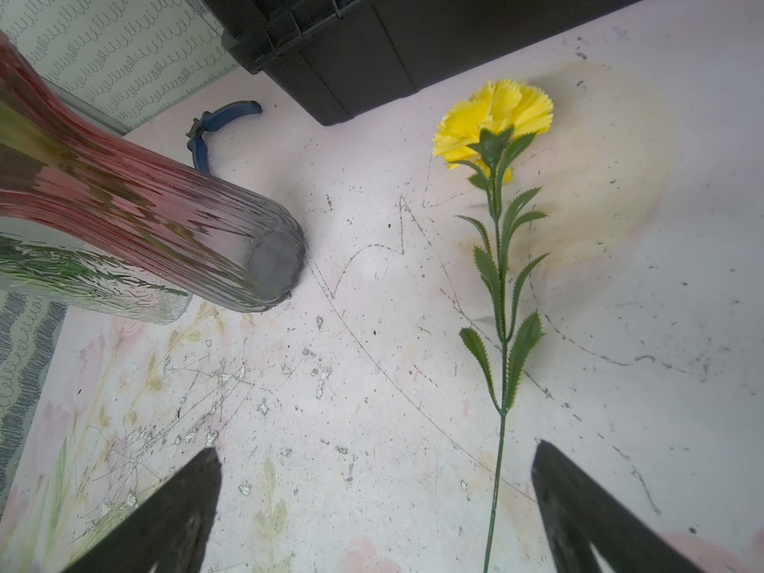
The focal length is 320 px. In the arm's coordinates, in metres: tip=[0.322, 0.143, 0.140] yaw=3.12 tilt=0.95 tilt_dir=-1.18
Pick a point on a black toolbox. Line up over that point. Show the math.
Black toolbox: pixel (350, 54)
Going straight down, the gripper lands at: (474, 440)
Gap right in the picture ≈ -0.050 m
Gap up in the picture ≈ 0.259 m
Picture right, in the arm's axes = (cos(yaw), sin(yaw)) = (cos(3.12), sin(3.12)) = (-1.000, 0.022)
Picture up, in the arm's axes = (-sin(yaw), cos(yaw)) = (-0.022, -1.000)
Move = gap right · picture right + gap up · picture up = -0.050 · (-1.000, 0.022) + 0.259 · (-0.022, -1.000) = (0.044, -0.260) m
Goal = tip + move = (0.322, 0.143) + (0.044, -0.260) = (0.366, -0.117) m
Distance to move = √(0.044² + (-0.260)²) = 0.264 m
Lined up before the move (within 0.02 m)? 0.264 ≥ 0.02, so no
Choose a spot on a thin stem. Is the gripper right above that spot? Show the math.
Thin stem: pixel (503, 412)
Going straight down, the gripper lands at: (474, 440)
Gap right in the picture ≈ 0.023 m
Gap up in the picture ≈ 0.013 m
Picture right, in the arm's axes = (cos(yaw), sin(yaw)) = (cos(3.12), sin(3.12)) = (-1.000, 0.022)
Picture up, in the arm's axes = (-sin(yaw), cos(yaw)) = (-0.022, -1.000)
Move = gap right · picture right + gap up · picture up = 0.023 · (-1.000, 0.022) + 0.013 · (-0.022, -1.000) = (-0.023, -0.012) m
Goal = tip + move = (0.322, 0.143) + (-0.023, -0.012) = (0.299, 0.131) m
Distance to move = √((-0.023)² + (-0.012)²) = 0.026 m
Lined up (within 0.02 m)? 0.026 ≥ 0.02, so no
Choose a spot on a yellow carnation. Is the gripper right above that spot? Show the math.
Yellow carnation: pixel (506, 104)
Going straight down, the gripper lands at: (474, 440)
Gap right in the picture ≈ 0.051 m
Gap up in the picture ≈ 0.171 m
Picture right, in the arm's axes = (cos(yaw), sin(yaw)) = (cos(3.12), sin(3.12)) = (-1.000, 0.022)
Picture up, in the arm's axes = (-sin(yaw), cos(yaw)) = (-0.022, -1.000)
Move = gap right · picture right + gap up · picture up = 0.051 · (-1.000, 0.022) + 0.171 · (-0.022, -1.000) = (-0.055, -0.170) m
Goal = tip + move = (0.322, 0.143) + (-0.055, -0.170) = (0.267, -0.027) m
Distance to move = √((-0.055)² + (-0.170)²) = 0.179 m
Lined up (within 0.02 m)? 0.179 ≥ 0.02, so no
